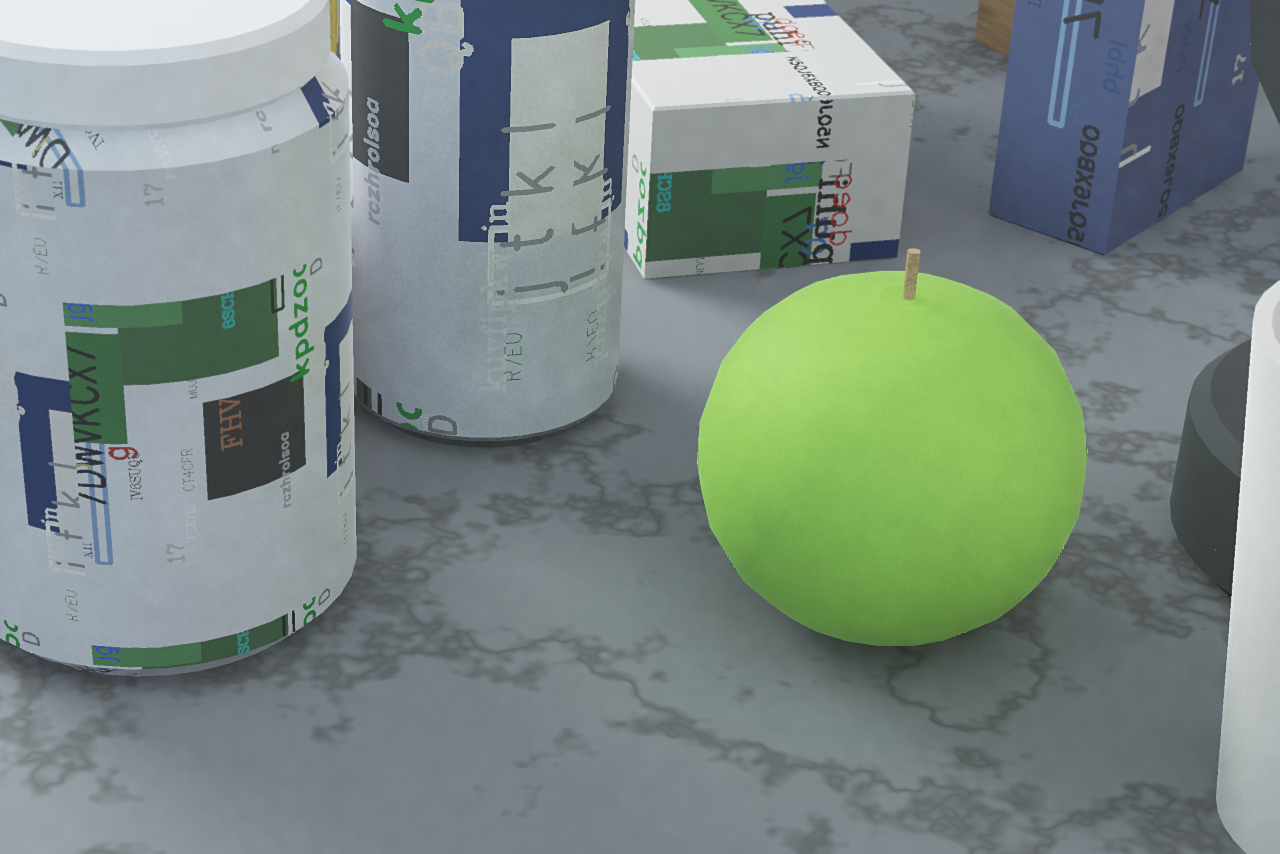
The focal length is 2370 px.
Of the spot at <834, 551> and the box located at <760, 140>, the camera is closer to the spot at <834, 551>.
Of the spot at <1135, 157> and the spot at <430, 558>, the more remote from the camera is the spot at <1135, 157>.
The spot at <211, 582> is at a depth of forty-six centimetres.
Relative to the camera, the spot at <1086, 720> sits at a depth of forty-seven centimetres.
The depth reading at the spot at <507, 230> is fifty-two centimetres.
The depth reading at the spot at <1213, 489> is fifty-one centimetres.
